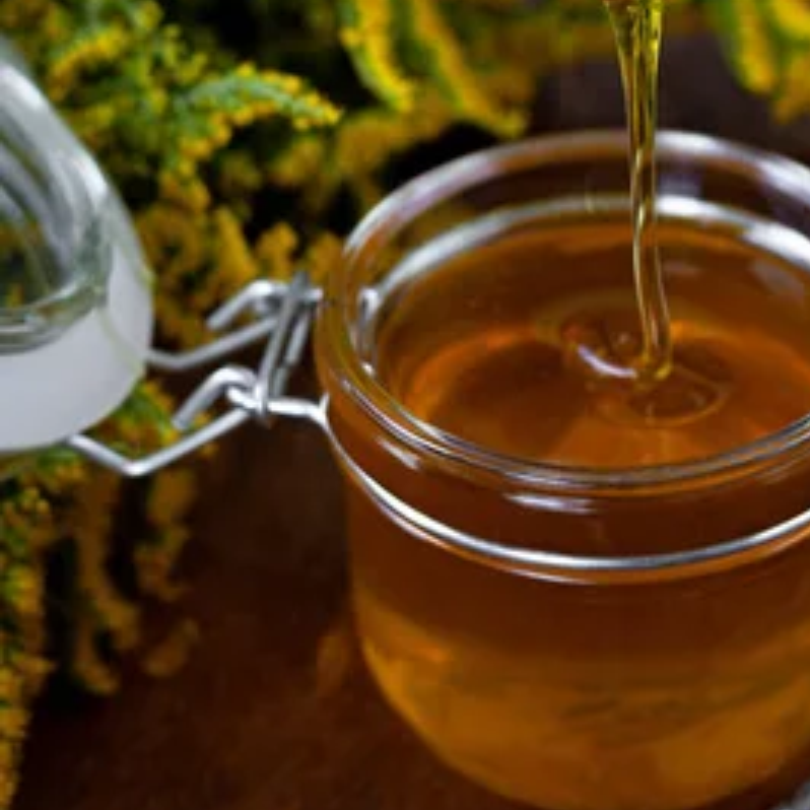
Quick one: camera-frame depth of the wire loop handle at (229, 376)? 19.5 inches
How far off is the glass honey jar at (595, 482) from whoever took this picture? 18.0 inches
